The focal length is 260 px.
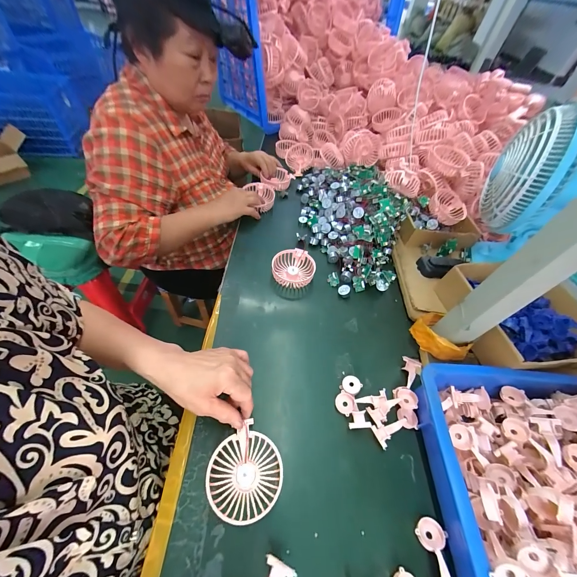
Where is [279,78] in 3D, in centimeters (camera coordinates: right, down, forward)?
(-3.0, -71.2, 86.7)

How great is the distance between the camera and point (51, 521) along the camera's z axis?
198 mm

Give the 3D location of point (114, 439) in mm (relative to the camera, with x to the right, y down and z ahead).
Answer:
(-169, 146, 248)

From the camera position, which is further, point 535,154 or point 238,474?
point 535,154

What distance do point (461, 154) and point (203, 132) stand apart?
0.689m

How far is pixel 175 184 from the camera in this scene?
58.7 centimetres

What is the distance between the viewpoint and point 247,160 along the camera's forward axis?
2.457 ft

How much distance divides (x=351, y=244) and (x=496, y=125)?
0.709m

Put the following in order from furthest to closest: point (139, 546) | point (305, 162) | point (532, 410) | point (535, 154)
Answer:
point (305, 162)
point (535, 154)
point (532, 410)
point (139, 546)

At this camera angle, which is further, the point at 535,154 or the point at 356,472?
the point at 535,154

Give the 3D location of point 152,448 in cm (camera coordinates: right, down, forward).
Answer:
(-18.6, 22.0, 35.0)

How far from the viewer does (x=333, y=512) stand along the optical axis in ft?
1.025

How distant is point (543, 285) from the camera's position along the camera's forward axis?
0.986 ft

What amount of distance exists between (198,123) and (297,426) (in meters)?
0.780

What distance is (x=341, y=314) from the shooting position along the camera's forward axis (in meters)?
0.497

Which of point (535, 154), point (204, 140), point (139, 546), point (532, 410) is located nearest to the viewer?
point (139, 546)

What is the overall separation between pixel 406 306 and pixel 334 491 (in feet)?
1.081

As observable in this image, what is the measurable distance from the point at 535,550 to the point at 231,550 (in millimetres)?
305

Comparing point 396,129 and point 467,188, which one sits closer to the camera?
point 467,188

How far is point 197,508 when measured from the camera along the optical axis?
0.307m

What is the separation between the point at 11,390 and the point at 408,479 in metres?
0.426

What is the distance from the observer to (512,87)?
1.162 m

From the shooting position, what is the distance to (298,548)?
0.292m
